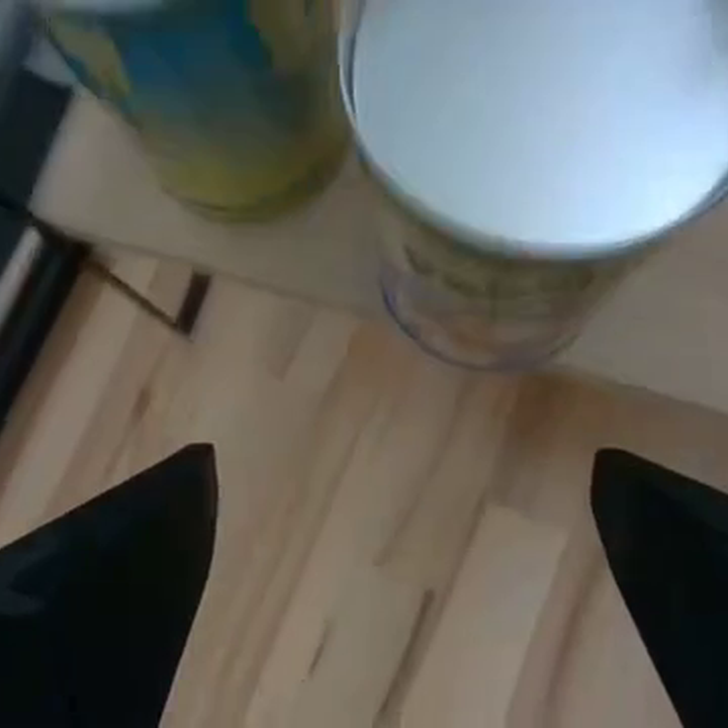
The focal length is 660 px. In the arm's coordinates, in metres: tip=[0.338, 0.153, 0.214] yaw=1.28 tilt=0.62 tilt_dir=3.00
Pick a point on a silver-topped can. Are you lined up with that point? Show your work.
Silver-topped can: at (559, 122)
Spot straight below the gripper: (431, 527)
Gap right in the image ≈ 0.021 m
Gap up in the image ≈ 0.050 m
Image right, in the arm's axes = (cos(yaw), sin(yaw)) = (cos(1.28), sin(1.28)) = (0.287, 0.958)
Image up, in the arm's axes = (-sin(yaw), cos(yaw)) = (-0.958, 0.287)
Move = gap right · image right + gap up · image up = 0.021 · (0.287, 0.958) + 0.050 · (-0.958, 0.287) = (-0.042, 0.034) m
Target = tip + move = (0.338, 0.153) + (-0.042, 0.034) = (0.296, 0.187) m
Distance to move = √((-0.042)² + 0.034²) = 0.054 m
Lined up (within 0.02 m)? 0.054 ≥ 0.02, so no
